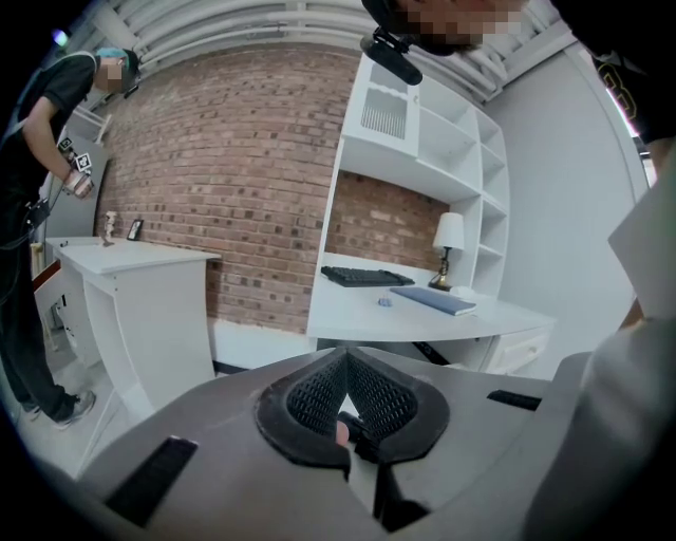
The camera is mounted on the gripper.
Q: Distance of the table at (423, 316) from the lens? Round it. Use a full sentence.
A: In this image, the depth of the table at (423, 316) is roughly 27 centimetres.
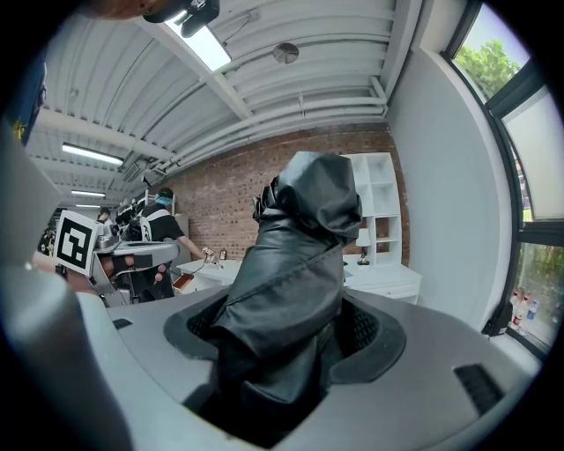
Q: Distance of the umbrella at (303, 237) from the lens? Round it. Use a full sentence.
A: In this image, the depth of the umbrella at (303, 237) is roughly 9 centimetres.
